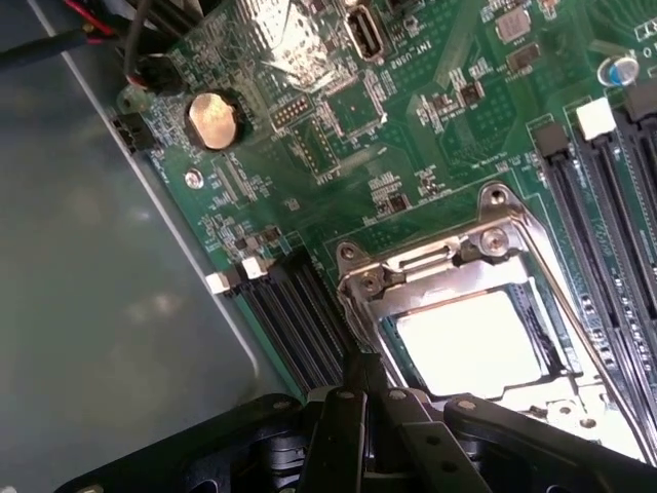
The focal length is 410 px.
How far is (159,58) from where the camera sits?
14.3cm

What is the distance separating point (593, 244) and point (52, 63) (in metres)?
0.20

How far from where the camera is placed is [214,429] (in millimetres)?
92

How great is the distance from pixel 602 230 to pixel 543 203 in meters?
0.02

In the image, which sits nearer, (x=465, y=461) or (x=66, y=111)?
(x=465, y=461)

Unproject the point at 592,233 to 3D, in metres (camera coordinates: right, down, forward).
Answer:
(0.080, -0.005, 0.121)

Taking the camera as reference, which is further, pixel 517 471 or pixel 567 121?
pixel 567 121

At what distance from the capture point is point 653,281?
0.395 ft

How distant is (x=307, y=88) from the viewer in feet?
0.44

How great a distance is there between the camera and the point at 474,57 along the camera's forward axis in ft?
0.38

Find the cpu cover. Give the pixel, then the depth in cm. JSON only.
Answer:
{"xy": [451, 273], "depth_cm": 13.6}

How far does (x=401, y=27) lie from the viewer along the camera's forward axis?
0.12 m

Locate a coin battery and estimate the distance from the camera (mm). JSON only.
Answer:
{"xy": [214, 118], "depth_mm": 146}

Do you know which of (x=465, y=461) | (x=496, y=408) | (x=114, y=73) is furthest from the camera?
(x=114, y=73)

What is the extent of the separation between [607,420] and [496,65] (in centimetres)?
13.0

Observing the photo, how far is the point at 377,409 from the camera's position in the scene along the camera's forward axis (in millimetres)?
111

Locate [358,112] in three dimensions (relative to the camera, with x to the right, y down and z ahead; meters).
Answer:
(0.010, -0.046, 0.133)

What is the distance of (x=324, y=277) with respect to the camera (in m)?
0.16
